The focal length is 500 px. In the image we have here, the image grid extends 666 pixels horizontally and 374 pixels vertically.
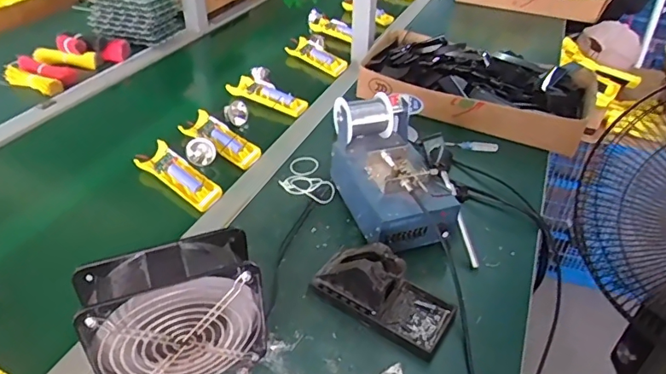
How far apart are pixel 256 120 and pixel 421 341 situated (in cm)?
55.6

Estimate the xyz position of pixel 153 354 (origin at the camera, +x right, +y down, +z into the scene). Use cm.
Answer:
(-15.8, 14.8, 44.4)

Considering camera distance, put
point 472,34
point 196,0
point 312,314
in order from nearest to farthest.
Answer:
point 312,314
point 196,0
point 472,34

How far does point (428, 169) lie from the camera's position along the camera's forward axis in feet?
2.19

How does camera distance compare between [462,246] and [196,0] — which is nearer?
[462,246]

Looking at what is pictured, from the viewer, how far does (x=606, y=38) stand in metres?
1.37

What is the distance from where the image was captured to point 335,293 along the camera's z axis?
574mm

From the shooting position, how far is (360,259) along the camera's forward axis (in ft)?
1.82

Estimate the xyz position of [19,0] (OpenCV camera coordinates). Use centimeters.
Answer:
(-80.4, -47.9, 127.9)

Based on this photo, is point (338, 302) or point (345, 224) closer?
point (338, 302)

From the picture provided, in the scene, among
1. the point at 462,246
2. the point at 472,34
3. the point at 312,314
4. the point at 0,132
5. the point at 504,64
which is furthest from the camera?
the point at 472,34

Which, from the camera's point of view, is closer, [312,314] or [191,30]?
[312,314]

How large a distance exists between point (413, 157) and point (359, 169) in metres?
0.08

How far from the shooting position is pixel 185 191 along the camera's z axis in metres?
0.71

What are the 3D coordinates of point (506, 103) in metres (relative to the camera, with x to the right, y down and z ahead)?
(0.309, -0.149, 0.871)

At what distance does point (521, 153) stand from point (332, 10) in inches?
47.99

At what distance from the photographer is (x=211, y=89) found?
1.31 meters

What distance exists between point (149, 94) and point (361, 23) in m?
0.50

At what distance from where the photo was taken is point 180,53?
119.8cm

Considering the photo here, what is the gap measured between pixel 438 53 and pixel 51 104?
734mm

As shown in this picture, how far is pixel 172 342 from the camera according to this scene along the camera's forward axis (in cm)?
44.3

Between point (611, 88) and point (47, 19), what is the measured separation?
1.49 m

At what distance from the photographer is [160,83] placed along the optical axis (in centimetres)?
116.6
